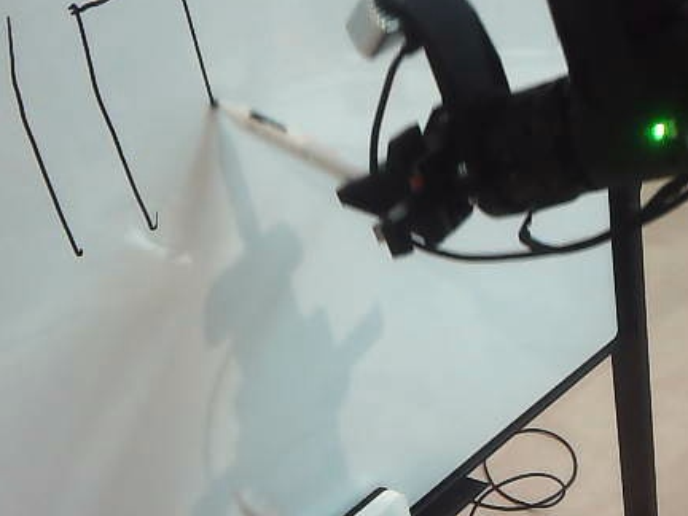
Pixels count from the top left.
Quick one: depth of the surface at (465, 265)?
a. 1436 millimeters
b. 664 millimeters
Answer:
b
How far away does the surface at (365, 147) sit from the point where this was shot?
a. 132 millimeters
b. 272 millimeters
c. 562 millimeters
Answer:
c
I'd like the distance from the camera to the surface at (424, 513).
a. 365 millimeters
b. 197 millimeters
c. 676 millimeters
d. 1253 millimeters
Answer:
c
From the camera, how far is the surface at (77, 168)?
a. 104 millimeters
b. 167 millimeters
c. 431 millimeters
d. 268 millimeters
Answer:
c
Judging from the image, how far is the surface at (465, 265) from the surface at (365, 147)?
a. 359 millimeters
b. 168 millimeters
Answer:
b
